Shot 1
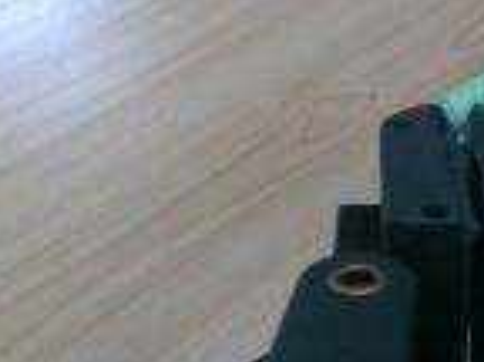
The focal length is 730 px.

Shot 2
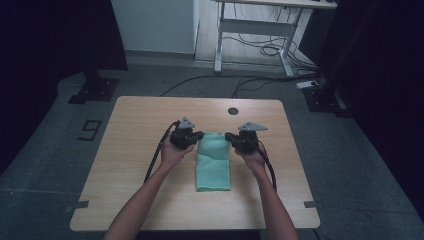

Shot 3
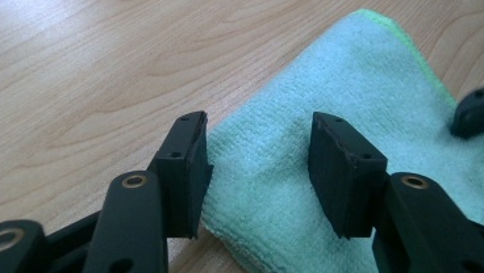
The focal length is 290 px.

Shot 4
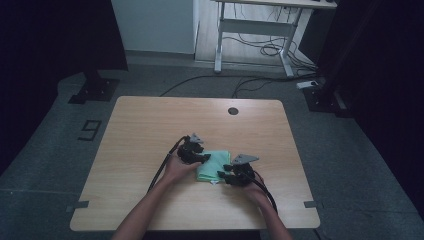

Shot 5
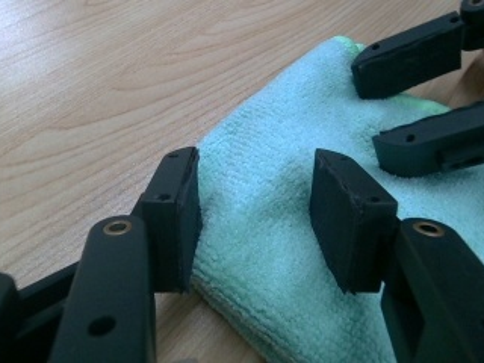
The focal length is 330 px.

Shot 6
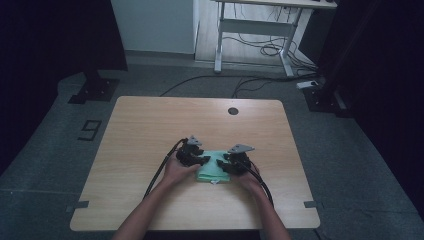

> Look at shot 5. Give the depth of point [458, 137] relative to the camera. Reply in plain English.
Roughly 10.5 cm from the viewpoint.
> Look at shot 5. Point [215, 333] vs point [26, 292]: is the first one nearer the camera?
No
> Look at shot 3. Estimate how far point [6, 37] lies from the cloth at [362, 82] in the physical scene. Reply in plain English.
It's about 16.8 cm.
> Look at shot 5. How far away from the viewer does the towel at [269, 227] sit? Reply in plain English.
It's roughly 9.7 cm from the lens.
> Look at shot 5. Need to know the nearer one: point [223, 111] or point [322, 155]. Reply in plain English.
Point [322, 155].
